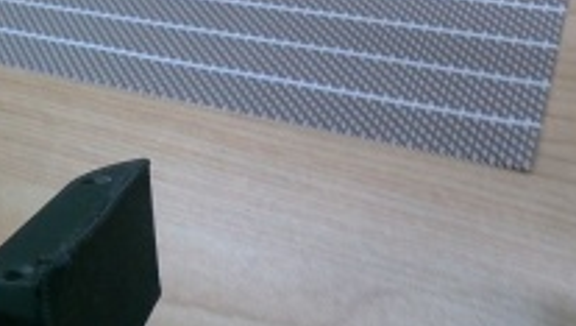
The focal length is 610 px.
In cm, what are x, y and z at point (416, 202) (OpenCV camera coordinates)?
(3.0, 0.9, 13.8)

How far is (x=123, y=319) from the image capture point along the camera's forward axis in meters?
0.087

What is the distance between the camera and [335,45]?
0.544 feet

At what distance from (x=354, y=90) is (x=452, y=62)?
0.086 ft

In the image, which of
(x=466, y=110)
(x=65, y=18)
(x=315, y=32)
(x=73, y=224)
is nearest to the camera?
(x=73, y=224)

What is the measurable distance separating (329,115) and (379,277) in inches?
1.78

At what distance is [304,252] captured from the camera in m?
0.138

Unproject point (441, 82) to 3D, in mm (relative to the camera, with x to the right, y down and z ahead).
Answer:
(39, -21, 152)

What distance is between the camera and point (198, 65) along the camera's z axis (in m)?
0.174

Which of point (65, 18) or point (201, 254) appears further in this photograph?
point (65, 18)

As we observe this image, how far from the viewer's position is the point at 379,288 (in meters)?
0.130

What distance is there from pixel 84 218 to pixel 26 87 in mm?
124

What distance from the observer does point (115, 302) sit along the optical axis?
0.276 feet

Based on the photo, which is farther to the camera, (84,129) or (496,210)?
(84,129)

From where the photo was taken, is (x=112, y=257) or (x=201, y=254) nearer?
(x=112, y=257)

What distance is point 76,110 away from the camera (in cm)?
17.7

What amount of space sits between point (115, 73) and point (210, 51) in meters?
0.029

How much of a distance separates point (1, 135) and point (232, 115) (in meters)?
0.070

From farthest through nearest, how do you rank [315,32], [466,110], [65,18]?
[65,18] > [315,32] > [466,110]

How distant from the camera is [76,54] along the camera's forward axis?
0.189 meters

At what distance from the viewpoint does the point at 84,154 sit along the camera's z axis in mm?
168

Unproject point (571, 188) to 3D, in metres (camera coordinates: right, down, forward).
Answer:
(0.063, 0.006, 0.131)
